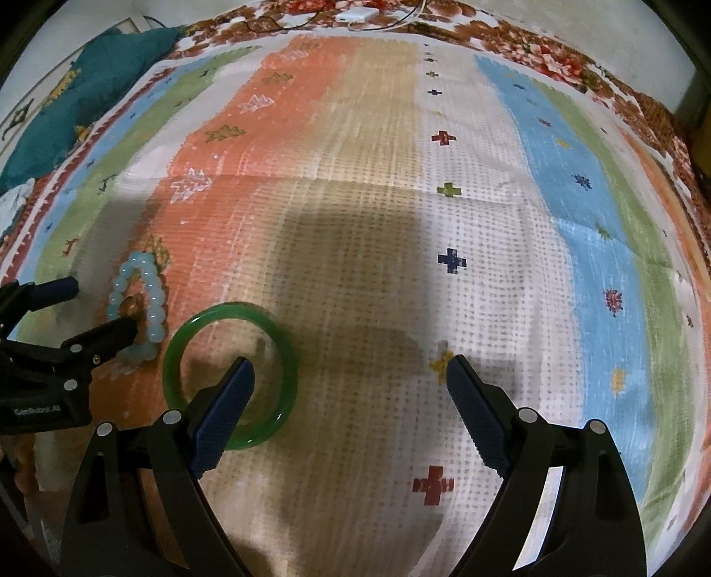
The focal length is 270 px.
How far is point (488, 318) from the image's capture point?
128 millimetres

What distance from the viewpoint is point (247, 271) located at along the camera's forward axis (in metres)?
0.14

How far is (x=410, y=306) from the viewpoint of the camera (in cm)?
13.2

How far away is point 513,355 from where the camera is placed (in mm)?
119

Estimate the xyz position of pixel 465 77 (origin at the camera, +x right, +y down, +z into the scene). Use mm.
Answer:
(148, -282, 257)

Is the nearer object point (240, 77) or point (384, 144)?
point (384, 144)

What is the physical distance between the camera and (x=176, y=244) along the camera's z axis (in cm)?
14.9

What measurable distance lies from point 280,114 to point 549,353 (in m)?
0.28

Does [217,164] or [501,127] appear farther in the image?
[501,127]

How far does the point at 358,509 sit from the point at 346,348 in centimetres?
7.7

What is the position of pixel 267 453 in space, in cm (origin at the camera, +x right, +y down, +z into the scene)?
(-3.9, 7.4, 10.3)

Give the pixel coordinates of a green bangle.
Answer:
[284, 350]

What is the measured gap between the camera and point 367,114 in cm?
20.5

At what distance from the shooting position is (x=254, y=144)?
0.19m

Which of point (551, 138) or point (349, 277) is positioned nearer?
point (349, 277)

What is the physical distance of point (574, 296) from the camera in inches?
5.12

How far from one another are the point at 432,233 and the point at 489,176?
0.252 ft

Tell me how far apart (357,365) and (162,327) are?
111 mm
